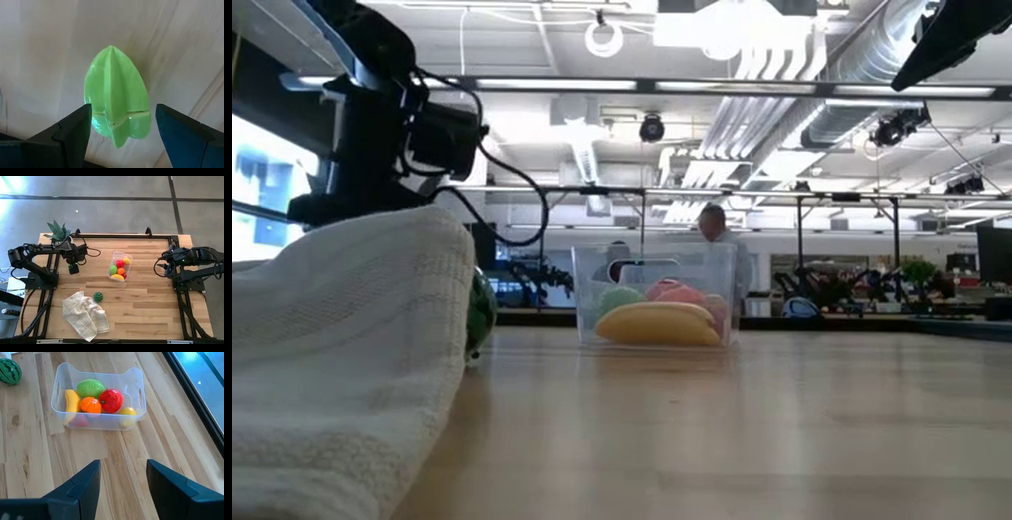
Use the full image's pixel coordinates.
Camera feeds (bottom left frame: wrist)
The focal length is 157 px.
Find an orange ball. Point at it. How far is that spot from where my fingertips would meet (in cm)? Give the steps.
Where the fingertips would meet: pixel (125, 466), depth ≈ 10.9 cm
Orange ball: pixel (90, 405), depth ≈ 37.0 cm
Ahead = object depth - fingertip depth = 37.0 - 10.9 = 26.1 cm
Right of the fingertips ≈ -5.6 cm
Down from the fingertips ≈ -10.0 cm
Distance = √(ahead² + right² + down²) = √(26.1² + (-5.6)² + (-10.0)²) = 28.5 cm
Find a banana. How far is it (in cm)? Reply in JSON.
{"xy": [72, 402], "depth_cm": 37.6}
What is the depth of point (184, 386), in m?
0.484
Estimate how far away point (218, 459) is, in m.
0.392
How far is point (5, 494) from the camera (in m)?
0.308
